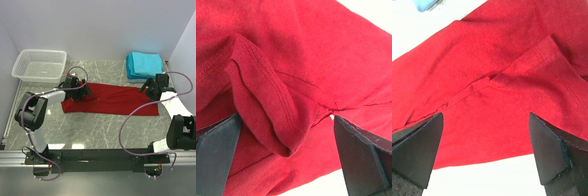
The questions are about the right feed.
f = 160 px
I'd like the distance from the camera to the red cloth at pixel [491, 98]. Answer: 241 millimeters.
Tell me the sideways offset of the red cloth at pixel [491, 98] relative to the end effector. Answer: Right by 6 millimeters.
